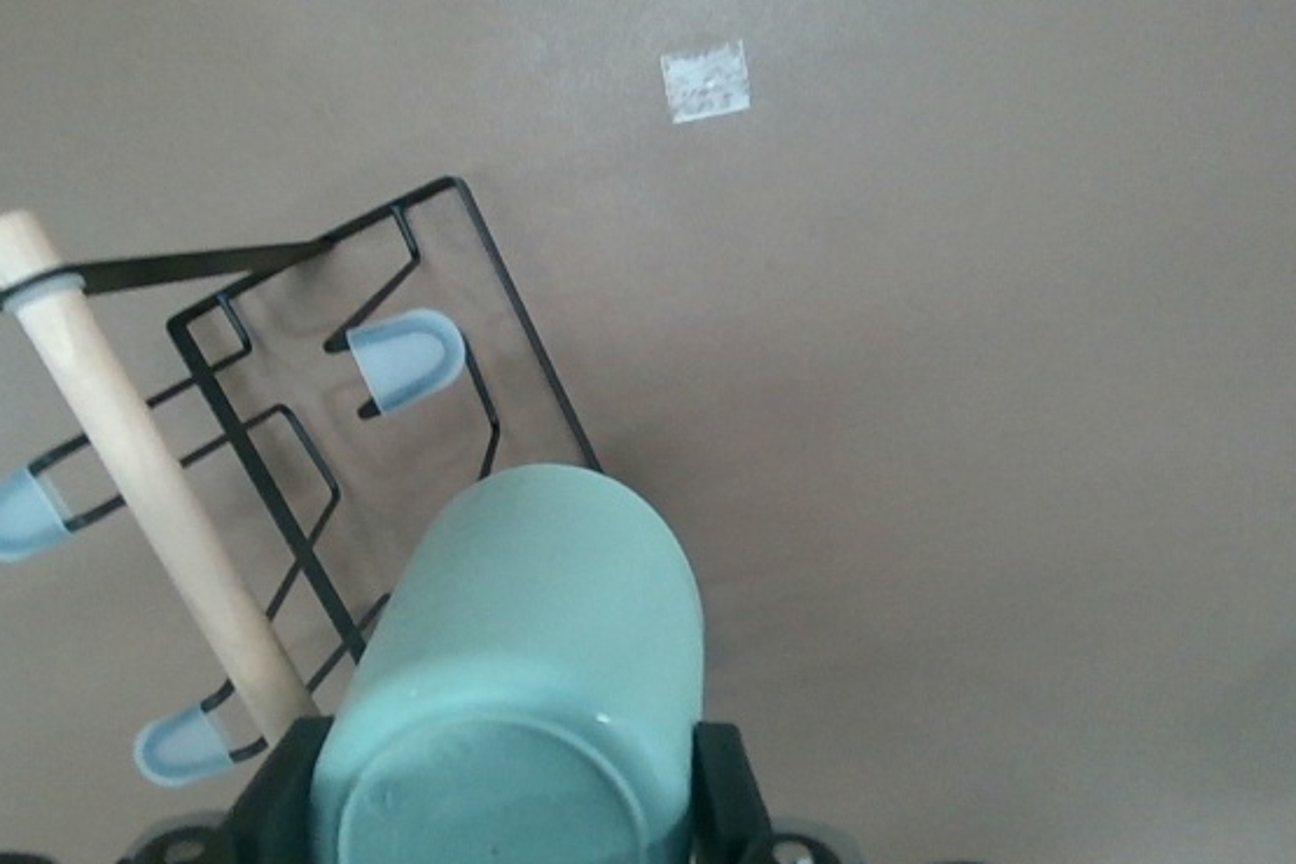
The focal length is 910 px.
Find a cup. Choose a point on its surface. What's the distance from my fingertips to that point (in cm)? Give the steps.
Where the fingertips would meet: pixel (520, 764), depth ≈ 16.4 cm
Cup: pixel (498, 792), depth ≈ 12.4 cm
Forward = object depth - fingertip depth = 12.4 - 16.4 = -4.0 cm
Right of the fingertips ≈ 0.0 cm
Down from the fingertips ≈ -1.1 cm
Straight-line distance = sqrt(forward^2 + right^2 + down^2) = sqrt((-4.0)^2 + 0.0^2 + (-1.1)^2) = 4.1 cm
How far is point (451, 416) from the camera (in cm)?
36.5
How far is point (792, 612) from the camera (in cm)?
37.5
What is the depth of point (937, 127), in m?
0.325
